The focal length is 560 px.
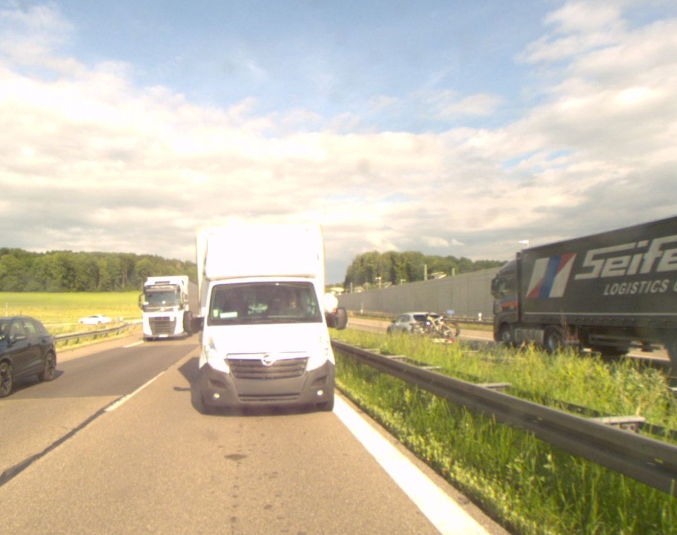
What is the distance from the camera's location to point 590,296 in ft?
62.8

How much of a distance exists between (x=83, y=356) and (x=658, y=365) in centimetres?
1998

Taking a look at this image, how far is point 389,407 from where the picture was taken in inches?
323

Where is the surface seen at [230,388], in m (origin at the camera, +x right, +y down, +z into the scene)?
(-1.55, 1.66, 7.42)

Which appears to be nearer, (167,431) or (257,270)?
(167,431)

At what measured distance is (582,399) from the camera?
6416 millimetres

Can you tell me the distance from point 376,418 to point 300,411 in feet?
4.99

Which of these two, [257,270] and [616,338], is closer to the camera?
[257,270]

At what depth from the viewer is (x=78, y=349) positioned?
85.7 feet

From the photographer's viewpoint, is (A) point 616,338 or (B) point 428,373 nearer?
(B) point 428,373

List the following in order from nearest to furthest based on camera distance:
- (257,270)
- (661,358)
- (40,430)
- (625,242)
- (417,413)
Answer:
(417,413)
(40,430)
(257,270)
(625,242)
(661,358)

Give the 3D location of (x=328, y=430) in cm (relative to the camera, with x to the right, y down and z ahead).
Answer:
(-21, 227, 767)

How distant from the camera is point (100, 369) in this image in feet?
53.2

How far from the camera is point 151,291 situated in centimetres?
3134

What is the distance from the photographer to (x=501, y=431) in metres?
5.33

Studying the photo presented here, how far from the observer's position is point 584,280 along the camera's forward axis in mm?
19469

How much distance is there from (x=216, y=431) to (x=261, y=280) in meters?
2.57

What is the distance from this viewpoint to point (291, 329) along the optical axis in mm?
8559

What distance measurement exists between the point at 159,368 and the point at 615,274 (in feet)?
45.0

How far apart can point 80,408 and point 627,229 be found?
15.4m

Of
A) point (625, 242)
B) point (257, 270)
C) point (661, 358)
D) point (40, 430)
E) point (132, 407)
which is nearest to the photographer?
point (40, 430)

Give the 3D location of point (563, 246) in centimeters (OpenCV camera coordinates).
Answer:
(722, -59, 2063)

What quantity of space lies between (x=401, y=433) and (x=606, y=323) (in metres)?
13.2
